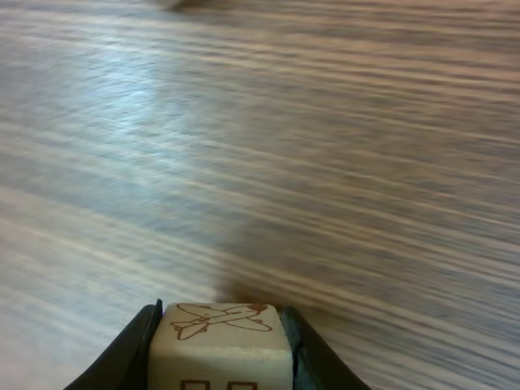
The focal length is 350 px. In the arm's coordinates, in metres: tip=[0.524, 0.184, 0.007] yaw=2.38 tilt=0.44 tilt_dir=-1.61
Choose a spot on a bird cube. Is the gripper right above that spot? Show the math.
Bird cube: pixel (220, 350)
Where the gripper would land: (220, 323)
Gap right in the image ≈ 0.007 m
Gap up in the image ≈ 0.007 m (measured in the arm's xy plane; from this camera angle, the point appears below the landing spot)
Image right, in the arm's axes = (cos(yaw), sin(yaw)) = (cos(2.38), sin(2.38)) = (-0.724, 0.690)
Image up, in the arm's axes = (-sin(yaw), cos(yaw)) = (-0.690, -0.724)
Move = gap right · image right + gap up · image up = 0.007 · (-0.724, 0.690) + 0.007 · (-0.690, -0.724) = (-0.010, 0.000) m
Goal = tip + move = (0.524, 0.184) + (-0.010, 0.000) = (0.514, 0.184) m
Length of the move = √((-0.010)² + 0.000²) = 0.010 m
Lined up (within 0.02 m)? 0.010 < 0.02, so yes
